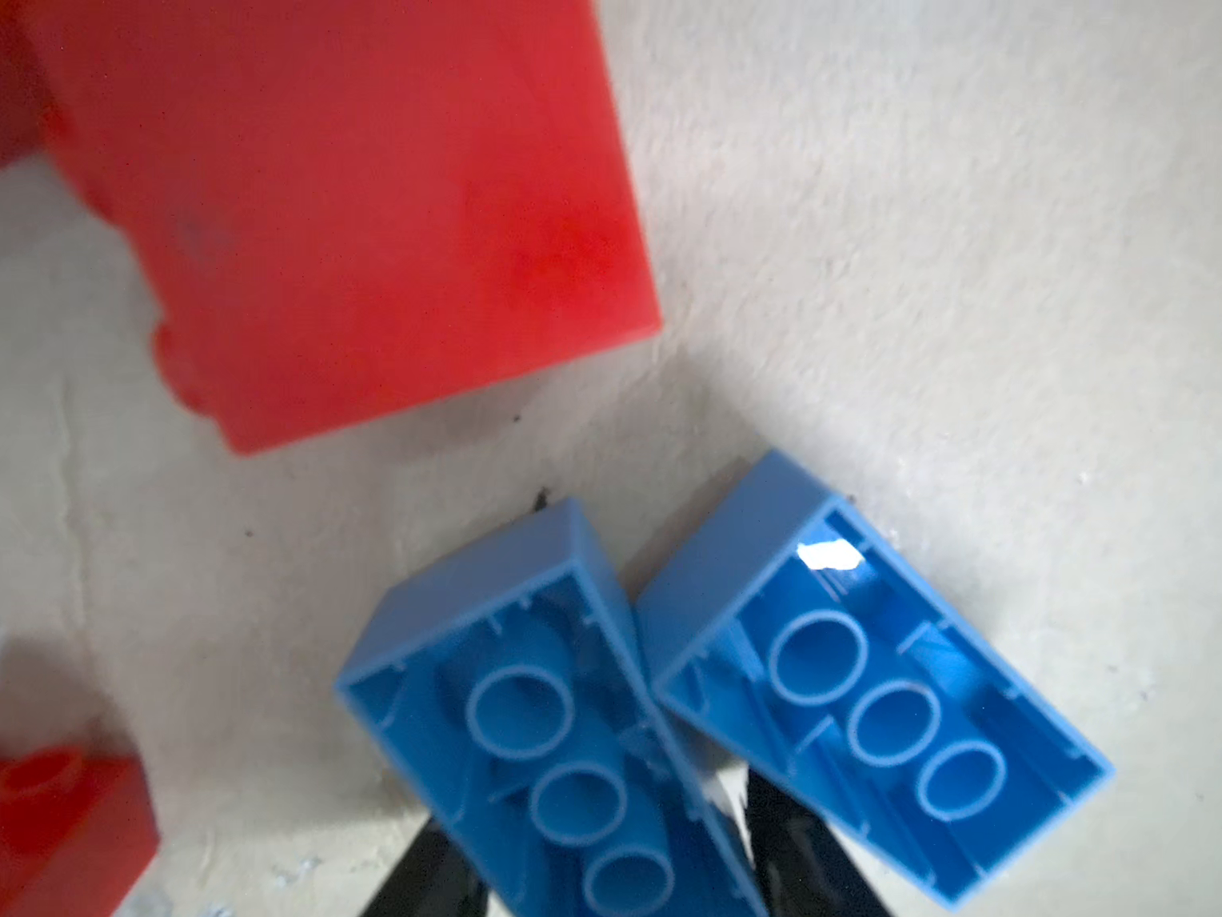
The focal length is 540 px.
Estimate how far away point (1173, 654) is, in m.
0.104
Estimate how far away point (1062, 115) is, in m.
0.074
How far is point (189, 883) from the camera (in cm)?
9.7
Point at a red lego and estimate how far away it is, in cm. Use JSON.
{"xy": [19, 848], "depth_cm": 7.2}
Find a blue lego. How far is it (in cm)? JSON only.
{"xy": [845, 682], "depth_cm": 6.9}
